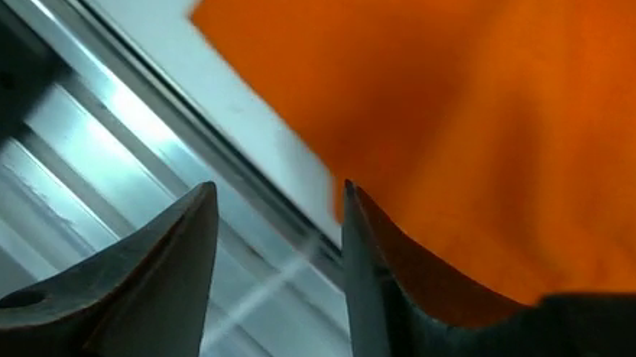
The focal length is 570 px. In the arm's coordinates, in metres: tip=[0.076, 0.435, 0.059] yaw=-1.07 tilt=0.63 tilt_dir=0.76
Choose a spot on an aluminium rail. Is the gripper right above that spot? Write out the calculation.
Aluminium rail: at (113, 130)
Spot straight below the gripper: (307, 148)
Offset right in the image ~ -0.069 m
Offset up in the image ~ 0.003 m
Image right, in the arm's axes = (cos(yaw), sin(yaw)) = (cos(-1.07), sin(-1.07)) = (0.480, -0.877)
Image up, in the arm's axes = (-sin(yaw), cos(yaw)) = (0.877, 0.480)
Move = offset right * image right + offset up * image up = -0.069 * (0.480, -0.877) + 0.003 * (0.877, 0.480) = (-0.030, 0.062) m
Target = tip + move = (0.076, 0.435) + (-0.030, 0.062) = (0.046, 0.497) m
Length of the move = sqrt((-0.030)**2 + 0.062**2) = 0.069 m
Lined up (within 0.02 m)? 0.069 >= 0.02, so no
